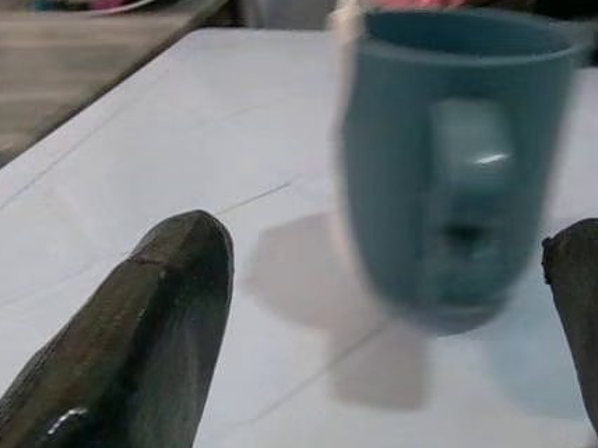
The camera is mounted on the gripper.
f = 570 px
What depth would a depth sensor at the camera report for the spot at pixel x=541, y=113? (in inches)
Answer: 5.8 inches
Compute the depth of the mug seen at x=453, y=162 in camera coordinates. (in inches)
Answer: 5.7 inches
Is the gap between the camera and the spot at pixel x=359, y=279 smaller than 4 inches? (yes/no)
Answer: No
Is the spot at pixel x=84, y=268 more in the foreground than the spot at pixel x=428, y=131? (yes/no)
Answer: No
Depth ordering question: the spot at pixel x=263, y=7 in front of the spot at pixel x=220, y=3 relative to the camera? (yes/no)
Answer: No
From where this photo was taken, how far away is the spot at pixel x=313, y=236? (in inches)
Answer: 9.8 inches
